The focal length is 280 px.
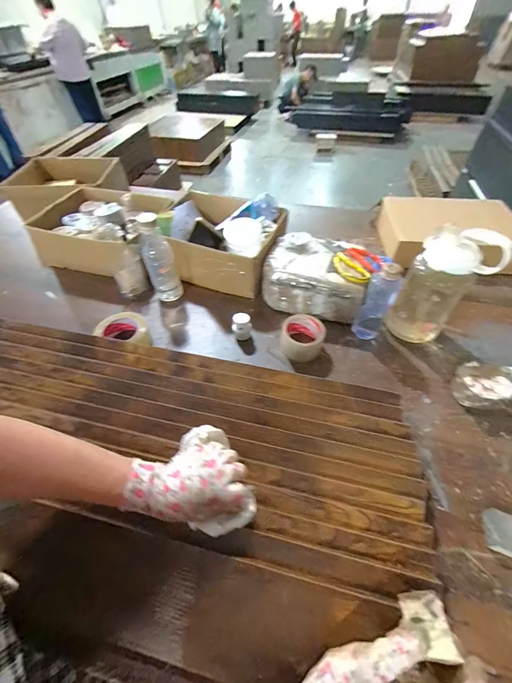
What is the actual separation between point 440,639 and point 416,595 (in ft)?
0.107

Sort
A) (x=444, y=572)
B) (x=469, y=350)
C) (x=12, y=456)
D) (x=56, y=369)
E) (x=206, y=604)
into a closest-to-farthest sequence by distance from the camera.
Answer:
(x=12, y=456) < (x=206, y=604) < (x=444, y=572) < (x=56, y=369) < (x=469, y=350)

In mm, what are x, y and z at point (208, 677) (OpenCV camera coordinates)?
(-54, 384, 319)

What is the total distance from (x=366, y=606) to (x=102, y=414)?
17.45 inches

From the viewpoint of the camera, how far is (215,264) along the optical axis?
0.686 metres

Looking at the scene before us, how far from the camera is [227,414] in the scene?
0.461m

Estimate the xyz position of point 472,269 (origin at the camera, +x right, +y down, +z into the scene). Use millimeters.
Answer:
(366, -122, 471)

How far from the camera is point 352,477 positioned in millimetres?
400

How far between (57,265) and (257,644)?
0.932 meters

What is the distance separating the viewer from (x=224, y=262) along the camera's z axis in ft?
2.213

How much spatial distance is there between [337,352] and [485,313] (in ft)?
1.304

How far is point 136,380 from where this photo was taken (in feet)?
1.650

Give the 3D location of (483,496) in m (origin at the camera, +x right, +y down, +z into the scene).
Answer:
(0.353, 0.240, 0.433)

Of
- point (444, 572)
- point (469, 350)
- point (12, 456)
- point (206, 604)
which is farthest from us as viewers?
point (469, 350)

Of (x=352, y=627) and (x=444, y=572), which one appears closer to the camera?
(x=352, y=627)

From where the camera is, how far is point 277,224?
0.712 m

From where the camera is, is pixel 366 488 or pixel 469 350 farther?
pixel 469 350

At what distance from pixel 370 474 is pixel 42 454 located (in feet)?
1.376

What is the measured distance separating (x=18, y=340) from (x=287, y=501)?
0.591 m

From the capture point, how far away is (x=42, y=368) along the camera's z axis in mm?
515

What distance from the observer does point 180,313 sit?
0.688 meters

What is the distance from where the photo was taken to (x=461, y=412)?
518 millimetres
